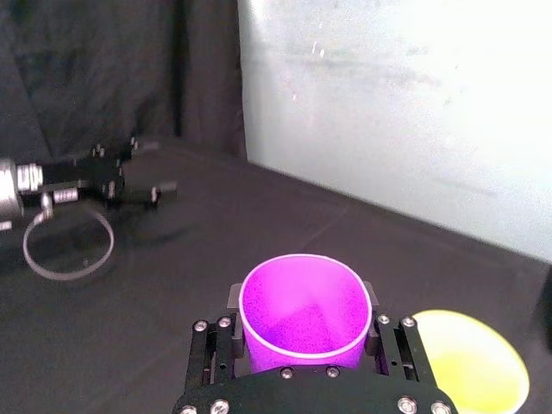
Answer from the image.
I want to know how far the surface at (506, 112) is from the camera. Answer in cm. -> 57.8 cm.
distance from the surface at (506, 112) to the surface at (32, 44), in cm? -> 86.6 cm.
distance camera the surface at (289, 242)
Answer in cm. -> 44.0 cm.
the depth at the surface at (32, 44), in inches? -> 24.8 in.
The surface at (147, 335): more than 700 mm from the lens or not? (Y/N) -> N.
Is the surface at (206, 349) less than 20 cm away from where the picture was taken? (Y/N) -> Y.
